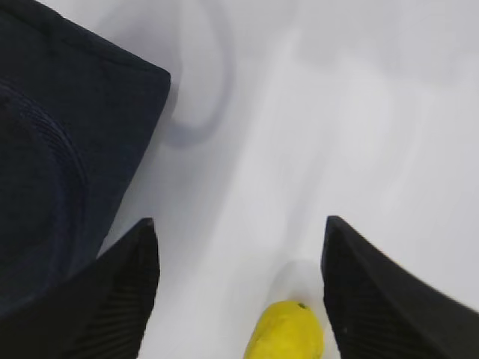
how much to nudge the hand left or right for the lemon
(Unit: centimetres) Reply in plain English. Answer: Lining my fingers up with the lemon takes a sideways move of 3.0 cm to the right.
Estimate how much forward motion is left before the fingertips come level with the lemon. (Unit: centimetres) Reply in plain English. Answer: Depth-wise, along the approach, the lemon lies in front of the fingers by 5.6 cm.
